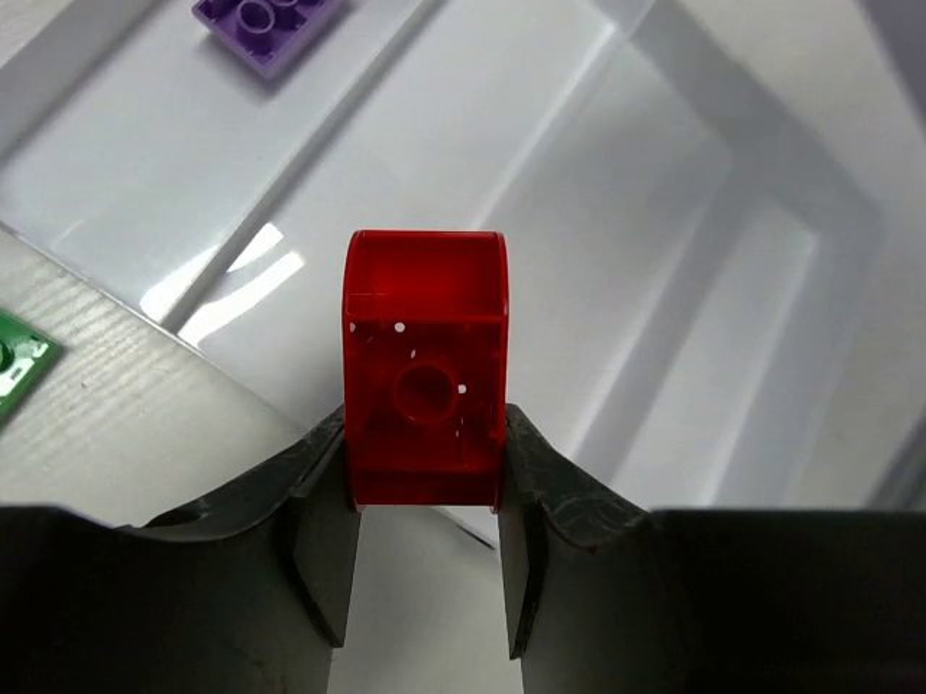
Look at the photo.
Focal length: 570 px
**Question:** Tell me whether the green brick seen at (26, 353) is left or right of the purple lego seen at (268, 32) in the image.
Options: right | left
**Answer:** left

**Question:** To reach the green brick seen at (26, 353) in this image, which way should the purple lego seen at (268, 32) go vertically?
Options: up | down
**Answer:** down

